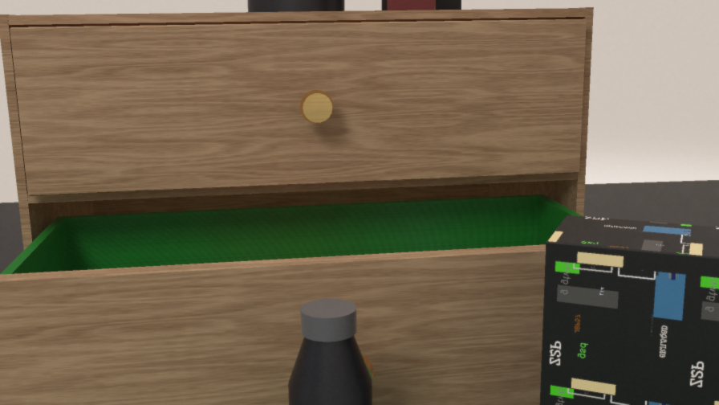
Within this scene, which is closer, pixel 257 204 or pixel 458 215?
pixel 458 215

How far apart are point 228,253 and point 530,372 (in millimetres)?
337

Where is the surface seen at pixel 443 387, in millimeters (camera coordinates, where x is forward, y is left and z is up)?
(517, -55, -122)

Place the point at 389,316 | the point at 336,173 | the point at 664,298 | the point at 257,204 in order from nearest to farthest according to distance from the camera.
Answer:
1. the point at 664,298
2. the point at 389,316
3. the point at 336,173
4. the point at 257,204

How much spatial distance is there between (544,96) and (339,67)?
0.18 m

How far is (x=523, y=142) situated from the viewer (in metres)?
0.69

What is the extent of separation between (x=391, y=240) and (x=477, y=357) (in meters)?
0.27

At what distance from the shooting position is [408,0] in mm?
743

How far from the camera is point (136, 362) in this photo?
1.587 feet

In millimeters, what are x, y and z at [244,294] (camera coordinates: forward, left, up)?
(484, 71, -57)

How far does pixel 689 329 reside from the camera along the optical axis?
0.40m

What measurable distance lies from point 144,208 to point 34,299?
1.558 feet

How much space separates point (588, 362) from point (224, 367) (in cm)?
22.1

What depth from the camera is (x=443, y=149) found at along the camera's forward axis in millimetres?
686

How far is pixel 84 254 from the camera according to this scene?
0.73 metres

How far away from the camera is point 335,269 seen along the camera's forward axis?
0.49 meters

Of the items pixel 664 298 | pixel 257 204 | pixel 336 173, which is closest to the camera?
pixel 664 298

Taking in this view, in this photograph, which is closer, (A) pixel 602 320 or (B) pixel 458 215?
(A) pixel 602 320

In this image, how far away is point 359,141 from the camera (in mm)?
674

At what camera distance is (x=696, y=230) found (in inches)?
17.05

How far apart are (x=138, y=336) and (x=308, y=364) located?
129mm

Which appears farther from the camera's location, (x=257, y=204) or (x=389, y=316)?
(x=257, y=204)

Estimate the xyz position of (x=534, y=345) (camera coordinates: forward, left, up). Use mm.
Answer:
(520, -116, -95)
